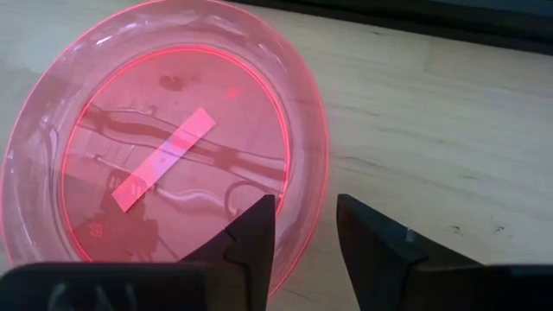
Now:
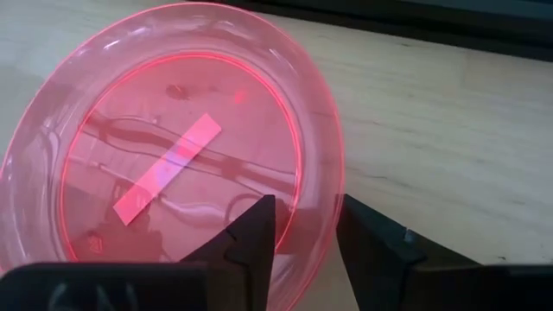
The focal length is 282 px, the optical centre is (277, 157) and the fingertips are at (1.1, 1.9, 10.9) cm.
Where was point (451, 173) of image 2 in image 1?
[413, 155]
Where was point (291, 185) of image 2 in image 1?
[281, 171]
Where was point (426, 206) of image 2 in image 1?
[391, 185]
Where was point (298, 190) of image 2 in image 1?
[287, 176]
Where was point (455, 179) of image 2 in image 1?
[417, 160]
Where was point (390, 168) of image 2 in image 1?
[360, 151]
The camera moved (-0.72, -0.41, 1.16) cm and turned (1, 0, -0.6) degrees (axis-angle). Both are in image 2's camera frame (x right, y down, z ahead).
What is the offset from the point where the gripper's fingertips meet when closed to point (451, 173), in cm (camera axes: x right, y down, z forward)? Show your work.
Match in image 1: (413, 155)
Lens distortion: small
With the camera's turn undone = (413, 155) rotated by (-1, 0, 0.6) degrees = (413, 161)
Parallax in x = 413 - 451 = -38 px
Pixels from centre = 413 - 277 = 136 px
Depth = (focal length · move right - pixels from centre · move ahead) / parallax = (282 · (-0.72) - 136 · 1.16) / (-38) = (-203.04 - 157.76) / (-38) = -360.8 / (-38) = 9.5 cm
Right of the camera = (x - centre x) · depth / focal length = (451 - 277) · 9.5 / 282 = 5.9 cm
Down from the camera = (y - centre y) · depth / focal length = (173 - 157) · 9.5 / 282 = 0.5 cm
Offset = (right, down, depth) - fingertips = (5.9, 0.5, 9.5) - (1.1, 1.9, 10.9) = (4.8, -1.4, -1.4) cm
Between the fingers? maybe
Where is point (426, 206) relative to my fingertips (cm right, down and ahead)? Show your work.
Match in image 1: (391, 185)
Lens distortion: small
With the camera's turn undone = (391, 185) rotated by (-1, 0, 0.6) degrees = (391, 191)
Parallax in x = 391 - 426 = -35 px
Pixels from centre = 391 - 277 = 114 px
Depth = (focal length · move right - pixels from centre · move ahead) / parallax = (282 · (-0.72) - 114 · 1.16) / (-35) = (-203.04 - 132.24) / (-35) = -335.28 / (-35) = 9.6 cm
Right of the camera = (x - centre x) · depth / focal length = (426 - 277) · 9.6 / 282 = 5.1 cm
Down from the camera = (y - centre y) · depth / focal length = (206 - 157) · 9.6 / 282 = 1.7 cm
Offset = (right, down, depth) - fingertips = (5.1, 1.7, 9.6) - (1.1, 1.9, 10.9) = (4.0, -0.2, -1.3) cm
Between the fingers? maybe
